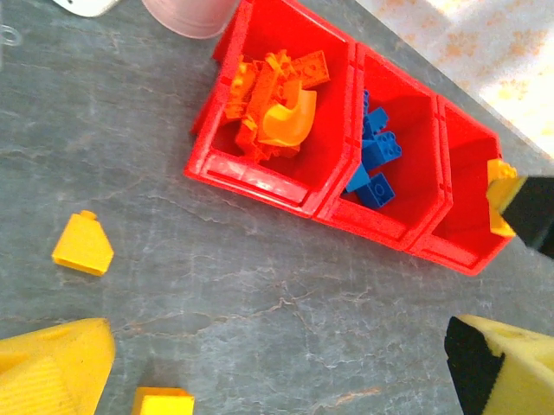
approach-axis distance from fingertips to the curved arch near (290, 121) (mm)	240
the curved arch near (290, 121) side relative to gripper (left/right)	right
